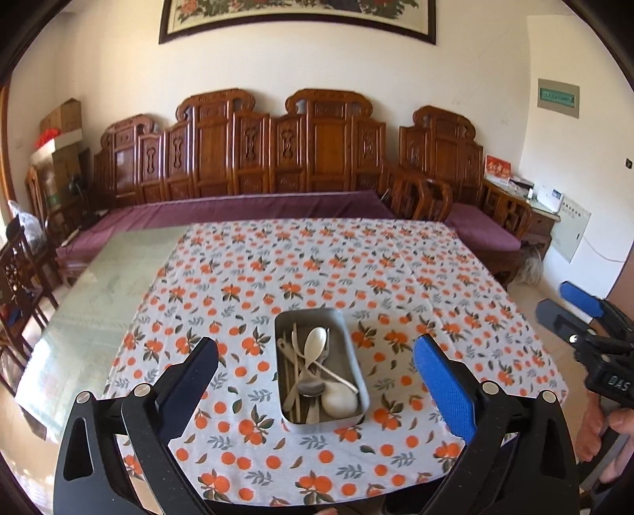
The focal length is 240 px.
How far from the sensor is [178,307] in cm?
48.3

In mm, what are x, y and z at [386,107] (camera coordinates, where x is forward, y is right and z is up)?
(1244, 443, 1021)

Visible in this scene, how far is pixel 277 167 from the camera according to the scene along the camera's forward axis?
1.337m

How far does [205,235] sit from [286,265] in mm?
327

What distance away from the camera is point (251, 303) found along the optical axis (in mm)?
511

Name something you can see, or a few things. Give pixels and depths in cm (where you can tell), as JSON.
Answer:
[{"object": "white tablecloth", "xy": [317, 261], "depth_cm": 64.3}, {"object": "worktop", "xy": [91, 285]}, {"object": "carved wooden bench", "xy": [285, 158], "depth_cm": 131.9}, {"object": "side cabinet", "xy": [543, 218]}, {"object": "cream back wall", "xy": [277, 67], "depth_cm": 106.5}]

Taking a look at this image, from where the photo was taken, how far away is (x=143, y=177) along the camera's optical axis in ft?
4.100

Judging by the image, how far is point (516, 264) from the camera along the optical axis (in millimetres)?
1108

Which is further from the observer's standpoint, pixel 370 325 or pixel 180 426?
pixel 370 325

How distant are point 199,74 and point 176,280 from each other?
53.87 inches

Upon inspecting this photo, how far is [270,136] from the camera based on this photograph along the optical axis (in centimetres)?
126.0

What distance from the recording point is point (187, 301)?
500 millimetres

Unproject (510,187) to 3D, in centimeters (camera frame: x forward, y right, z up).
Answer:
(133.3, 146.1, 61.6)

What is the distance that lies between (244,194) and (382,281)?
1076 millimetres

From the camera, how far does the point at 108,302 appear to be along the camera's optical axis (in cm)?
46.7

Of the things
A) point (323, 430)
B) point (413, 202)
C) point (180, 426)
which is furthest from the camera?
point (413, 202)

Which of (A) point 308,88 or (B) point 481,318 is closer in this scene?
(B) point 481,318

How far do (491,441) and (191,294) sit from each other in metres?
0.588
